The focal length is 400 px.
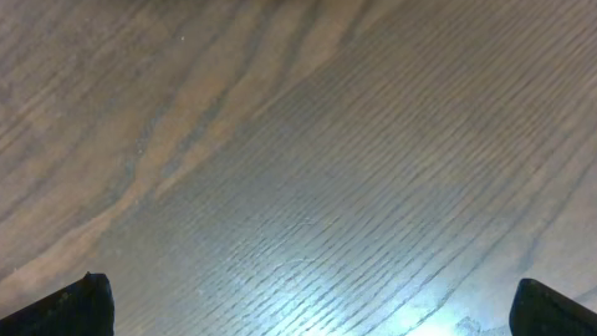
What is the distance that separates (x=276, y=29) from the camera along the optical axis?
0.757 ft

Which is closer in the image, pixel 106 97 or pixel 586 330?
pixel 586 330

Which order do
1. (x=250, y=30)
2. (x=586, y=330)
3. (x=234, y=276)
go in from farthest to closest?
(x=234, y=276)
(x=250, y=30)
(x=586, y=330)

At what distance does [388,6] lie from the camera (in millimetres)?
228

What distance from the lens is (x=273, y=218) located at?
9.72 inches

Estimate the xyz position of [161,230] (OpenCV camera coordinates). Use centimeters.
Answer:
(-8.3, 3.8, 24.8)

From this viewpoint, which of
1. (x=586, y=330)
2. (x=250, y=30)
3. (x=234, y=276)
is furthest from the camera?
(x=234, y=276)

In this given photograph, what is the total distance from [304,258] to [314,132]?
78 mm

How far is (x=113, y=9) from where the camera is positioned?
0.230 m

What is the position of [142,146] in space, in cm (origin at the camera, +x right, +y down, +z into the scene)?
(-9.2, -1.3, 24.1)

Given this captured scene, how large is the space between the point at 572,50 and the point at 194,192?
0.240 metres

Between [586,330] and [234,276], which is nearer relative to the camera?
[586,330]

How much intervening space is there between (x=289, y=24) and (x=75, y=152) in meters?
0.147

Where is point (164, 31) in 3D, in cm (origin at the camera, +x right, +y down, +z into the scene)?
(-7.6, -7.8, 23.1)

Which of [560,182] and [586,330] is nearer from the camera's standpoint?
[586,330]

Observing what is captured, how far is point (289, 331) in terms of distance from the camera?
0.846ft

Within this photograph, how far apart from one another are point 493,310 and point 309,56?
0.197 metres

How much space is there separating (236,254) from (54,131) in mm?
130

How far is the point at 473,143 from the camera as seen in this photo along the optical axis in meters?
0.240

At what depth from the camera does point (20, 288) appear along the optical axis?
0.833 ft

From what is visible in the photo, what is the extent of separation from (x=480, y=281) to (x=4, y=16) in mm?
324

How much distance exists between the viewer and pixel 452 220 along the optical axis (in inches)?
9.72

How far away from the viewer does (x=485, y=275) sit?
0.252 m
